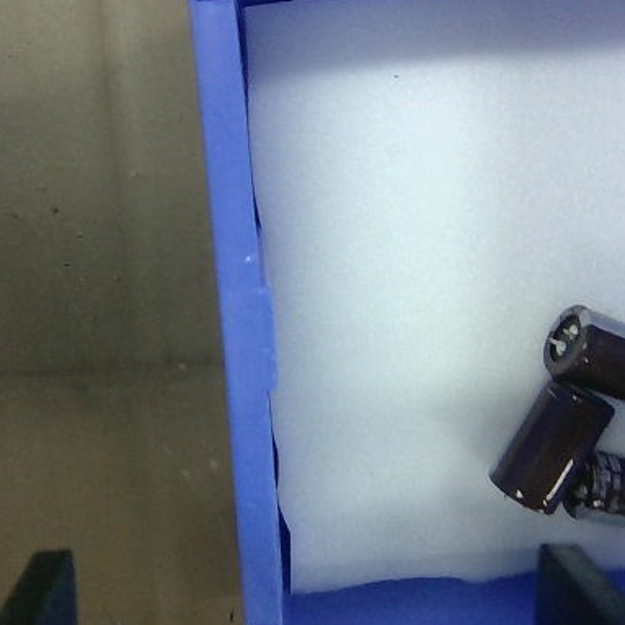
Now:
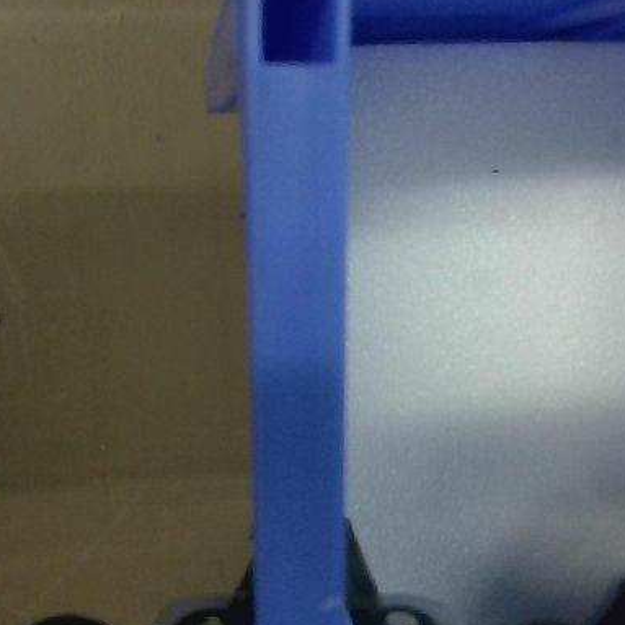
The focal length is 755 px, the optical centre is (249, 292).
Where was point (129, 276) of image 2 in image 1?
out of view
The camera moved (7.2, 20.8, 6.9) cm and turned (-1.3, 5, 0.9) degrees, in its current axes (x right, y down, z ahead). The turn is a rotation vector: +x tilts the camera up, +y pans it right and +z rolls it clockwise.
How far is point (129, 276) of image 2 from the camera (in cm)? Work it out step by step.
Same point in image 1: out of view, so can't triangulate
Estimated depth ≈ 31.2 cm
